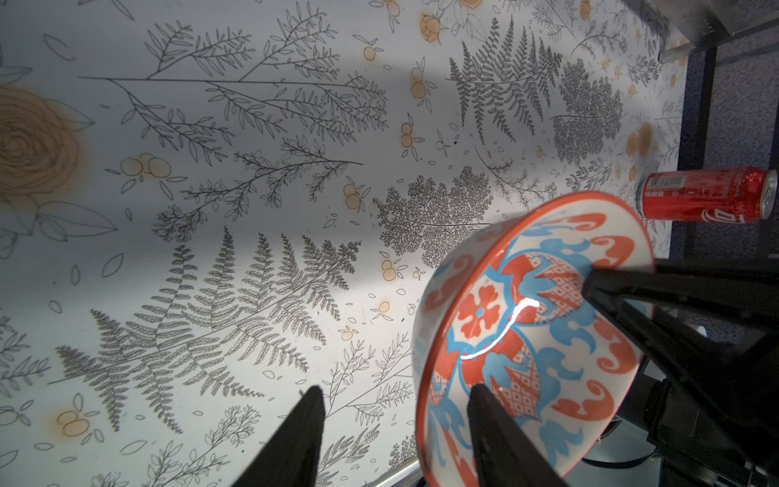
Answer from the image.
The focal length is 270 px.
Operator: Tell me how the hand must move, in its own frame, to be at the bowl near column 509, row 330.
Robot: right 2.5 inches, then down 0.8 inches, then forward 2.0 inches
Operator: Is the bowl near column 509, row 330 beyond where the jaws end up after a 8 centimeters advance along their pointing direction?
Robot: nope
